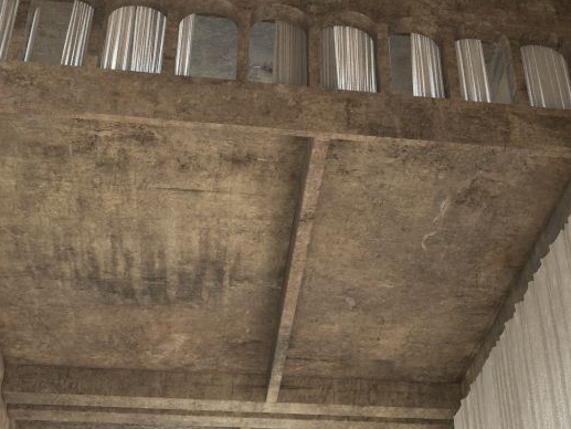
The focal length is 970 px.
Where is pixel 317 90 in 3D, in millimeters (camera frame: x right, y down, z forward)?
(393, -1482, 11736)

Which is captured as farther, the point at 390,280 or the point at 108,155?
the point at 390,280

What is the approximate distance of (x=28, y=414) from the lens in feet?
57.7

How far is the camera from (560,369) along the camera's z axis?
481 inches

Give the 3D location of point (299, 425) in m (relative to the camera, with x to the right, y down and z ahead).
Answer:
(0.27, 3.93, 17.98)

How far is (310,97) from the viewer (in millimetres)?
11649

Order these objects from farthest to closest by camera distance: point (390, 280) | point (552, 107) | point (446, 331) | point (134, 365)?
1. point (134, 365)
2. point (446, 331)
3. point (390, 280)
4. point (552, 107)

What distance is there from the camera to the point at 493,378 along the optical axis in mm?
15152

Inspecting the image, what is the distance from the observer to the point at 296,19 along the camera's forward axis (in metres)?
12.7

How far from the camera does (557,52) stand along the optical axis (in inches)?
515

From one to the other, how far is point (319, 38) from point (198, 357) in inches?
274

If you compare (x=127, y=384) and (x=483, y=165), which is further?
(x=127, y=384)

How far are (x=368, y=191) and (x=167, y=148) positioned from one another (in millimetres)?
2744

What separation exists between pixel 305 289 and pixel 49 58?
6164mm

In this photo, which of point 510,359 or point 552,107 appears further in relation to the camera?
point 510,359

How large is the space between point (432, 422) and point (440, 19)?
838 cm

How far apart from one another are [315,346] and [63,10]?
6.94 m

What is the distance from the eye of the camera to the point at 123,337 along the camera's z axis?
647 inches

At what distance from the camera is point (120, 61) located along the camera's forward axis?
1211cm

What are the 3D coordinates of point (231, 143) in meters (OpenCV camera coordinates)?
(-0.67, -0.89, 12.41)

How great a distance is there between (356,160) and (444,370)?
20.4 ft

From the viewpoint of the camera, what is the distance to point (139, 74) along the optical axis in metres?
11.6

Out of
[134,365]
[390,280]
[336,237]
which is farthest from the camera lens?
[134,365]
